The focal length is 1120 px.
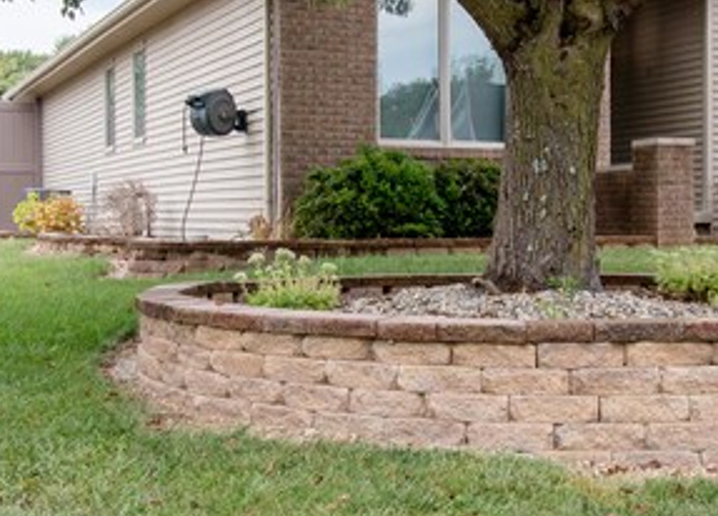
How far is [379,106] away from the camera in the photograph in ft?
37.5

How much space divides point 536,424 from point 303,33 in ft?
25.4

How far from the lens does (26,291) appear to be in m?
8.60

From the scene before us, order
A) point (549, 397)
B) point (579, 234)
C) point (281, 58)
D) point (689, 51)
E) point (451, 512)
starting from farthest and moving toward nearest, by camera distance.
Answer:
point (689, 51)
point (281, 58)
point (579, 234)
point (549, 397)
point (451, 512)

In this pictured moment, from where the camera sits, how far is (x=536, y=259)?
5.24m

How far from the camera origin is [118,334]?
6.49 m

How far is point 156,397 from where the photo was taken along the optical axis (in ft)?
16.5

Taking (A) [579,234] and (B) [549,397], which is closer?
(B) [549,397]

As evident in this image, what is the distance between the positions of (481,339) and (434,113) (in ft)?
25.3

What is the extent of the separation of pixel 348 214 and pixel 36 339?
13.5 ft

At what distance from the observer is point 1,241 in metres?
16.0

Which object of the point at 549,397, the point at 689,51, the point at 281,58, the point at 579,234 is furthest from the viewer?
the point at 689,51

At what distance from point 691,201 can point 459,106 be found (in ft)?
8.63

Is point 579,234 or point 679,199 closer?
point 579,234

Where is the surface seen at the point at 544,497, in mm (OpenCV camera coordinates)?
(574, 743, 3439)

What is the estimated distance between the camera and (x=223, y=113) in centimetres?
1163

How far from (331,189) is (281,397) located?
19.5 ft

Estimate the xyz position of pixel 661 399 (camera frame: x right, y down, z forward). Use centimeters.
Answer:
(108, 51, 389)

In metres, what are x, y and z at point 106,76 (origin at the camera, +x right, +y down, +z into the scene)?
(-3.74, -2.74, 17.63)

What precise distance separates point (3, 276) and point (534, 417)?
22.6ft

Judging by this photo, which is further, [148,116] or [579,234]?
[148,116]

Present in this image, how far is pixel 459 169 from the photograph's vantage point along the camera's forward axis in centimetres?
1092

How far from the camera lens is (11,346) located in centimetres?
632
